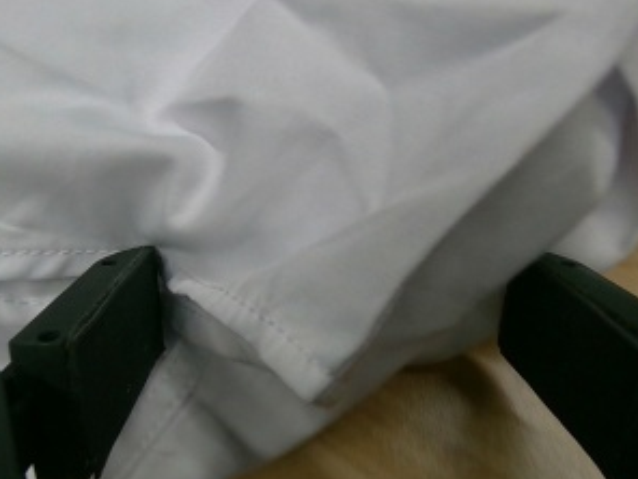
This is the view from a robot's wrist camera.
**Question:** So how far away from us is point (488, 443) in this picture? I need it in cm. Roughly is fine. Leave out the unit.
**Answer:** 11

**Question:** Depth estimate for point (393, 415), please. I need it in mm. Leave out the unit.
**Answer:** 112

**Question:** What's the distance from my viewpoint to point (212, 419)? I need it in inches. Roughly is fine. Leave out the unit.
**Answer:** 4

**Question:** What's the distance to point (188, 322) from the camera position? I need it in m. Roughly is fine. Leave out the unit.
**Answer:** 0.09

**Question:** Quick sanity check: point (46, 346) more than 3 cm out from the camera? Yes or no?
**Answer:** Yes

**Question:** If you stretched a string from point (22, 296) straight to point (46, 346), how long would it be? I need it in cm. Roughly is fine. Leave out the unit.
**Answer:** 5

